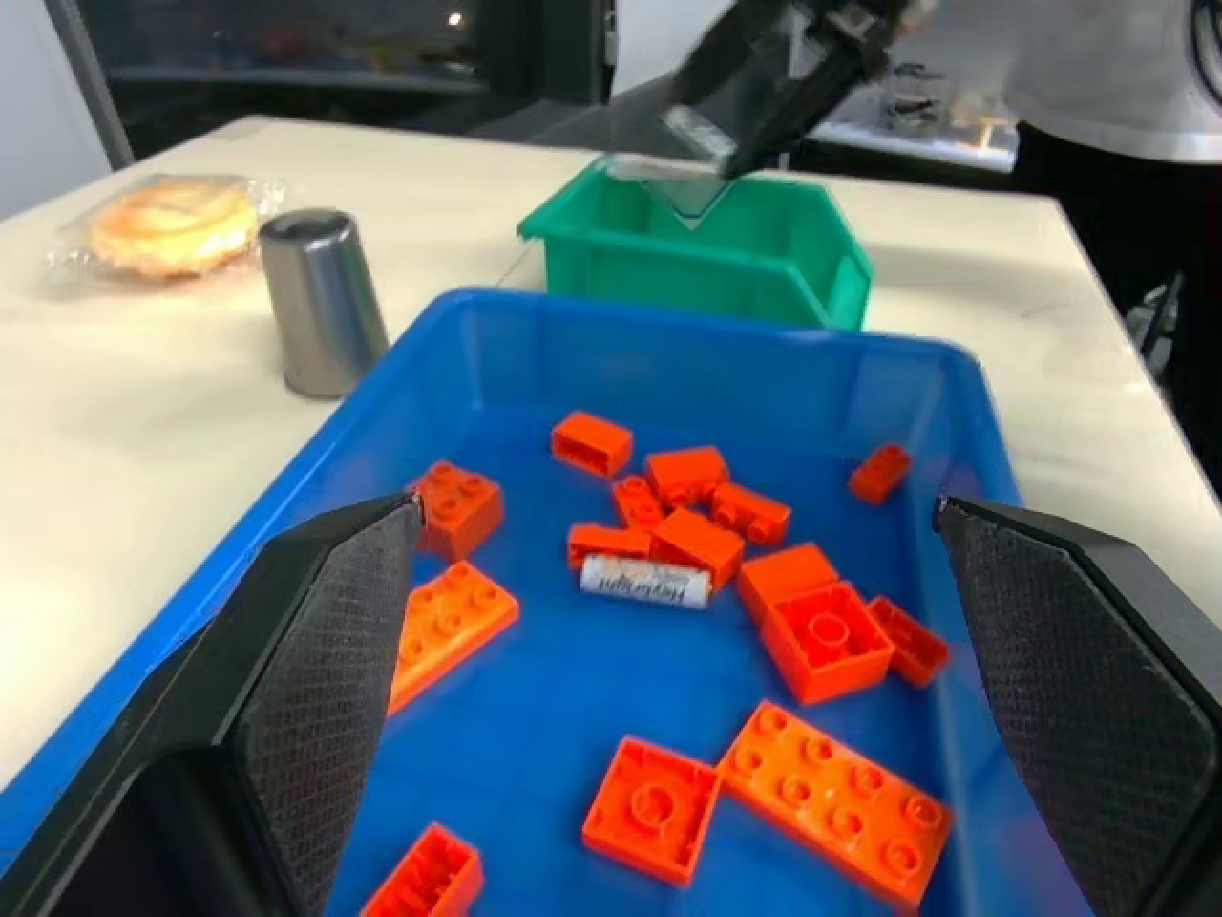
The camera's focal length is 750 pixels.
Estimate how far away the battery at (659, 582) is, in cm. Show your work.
Real size: about 4.7 cm
Opposite edges: (581, 571), (711, 590)
Size in pixels = sqrt((711 - 581)^2 + (590 - 571)^2) = 131 px
Distance from the camera = focal length * real size / size in pixels = 750 * 4.7 / 131 = 26.9 cm
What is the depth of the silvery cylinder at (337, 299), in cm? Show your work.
Real size: about 4.8 cm
Opposite edges: (274, 312), (373, 293)
Size in pixels = sqrt((373 - 274)^2 + (312 - 293)^2) = 101 px
Distance from the camera = focal length * real size / size in pixels = 750 * 4.8 / 101 = 35.6 cm
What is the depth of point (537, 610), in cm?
27.0
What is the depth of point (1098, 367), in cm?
43.8
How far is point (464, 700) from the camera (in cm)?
23.9
